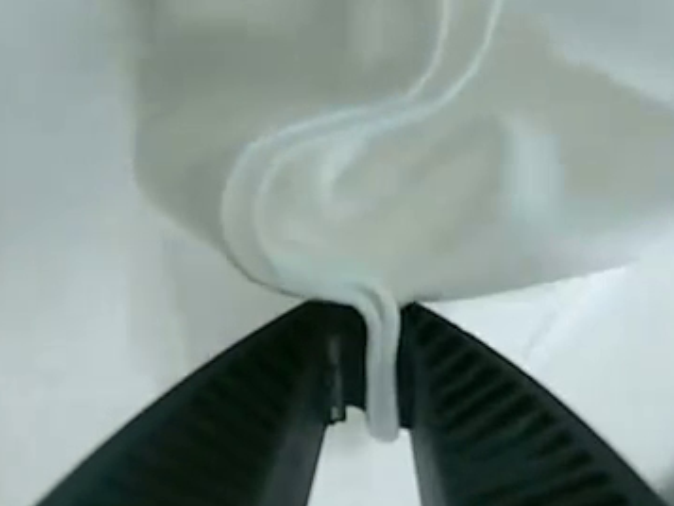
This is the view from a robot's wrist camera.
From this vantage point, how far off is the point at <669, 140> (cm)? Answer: 14.6
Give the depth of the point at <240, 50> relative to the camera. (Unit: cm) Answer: 14.1
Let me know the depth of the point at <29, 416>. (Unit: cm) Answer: 17.0
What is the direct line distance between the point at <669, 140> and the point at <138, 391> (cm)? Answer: 10.9
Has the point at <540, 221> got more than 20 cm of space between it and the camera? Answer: no
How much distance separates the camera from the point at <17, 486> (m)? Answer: 0.176
